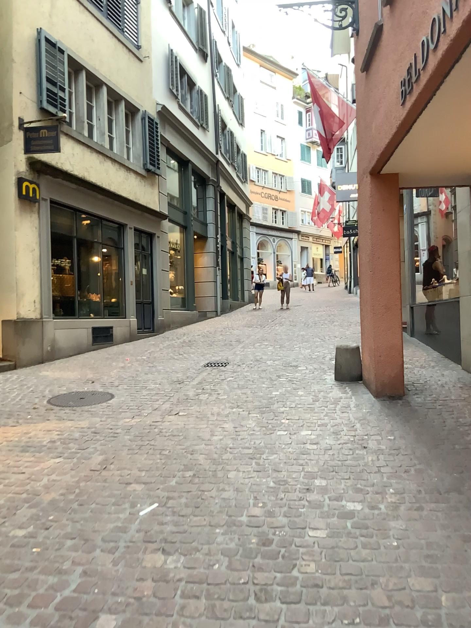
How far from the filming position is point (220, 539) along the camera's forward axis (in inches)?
101

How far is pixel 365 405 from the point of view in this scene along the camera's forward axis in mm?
4891

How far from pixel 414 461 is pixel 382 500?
658mm

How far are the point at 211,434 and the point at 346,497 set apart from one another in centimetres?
158

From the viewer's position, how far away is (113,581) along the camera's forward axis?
2.27m

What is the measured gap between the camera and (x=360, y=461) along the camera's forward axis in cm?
350

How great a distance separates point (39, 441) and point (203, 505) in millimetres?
2035

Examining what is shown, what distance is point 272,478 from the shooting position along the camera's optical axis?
3.29 m

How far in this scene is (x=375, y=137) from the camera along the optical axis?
4559 millimetres

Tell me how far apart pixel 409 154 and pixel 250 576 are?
3653 millimetres

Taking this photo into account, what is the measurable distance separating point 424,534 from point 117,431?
2.79m

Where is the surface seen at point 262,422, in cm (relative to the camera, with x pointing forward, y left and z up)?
(458, -25, -101)

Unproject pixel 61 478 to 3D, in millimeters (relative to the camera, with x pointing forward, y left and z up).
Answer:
(3516, 1165, -1152)

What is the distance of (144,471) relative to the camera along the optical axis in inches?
140

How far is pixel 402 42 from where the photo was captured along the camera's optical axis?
11.8 feet

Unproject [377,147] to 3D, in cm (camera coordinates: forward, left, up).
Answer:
(450, -123, 138)

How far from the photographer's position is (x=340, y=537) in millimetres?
2529
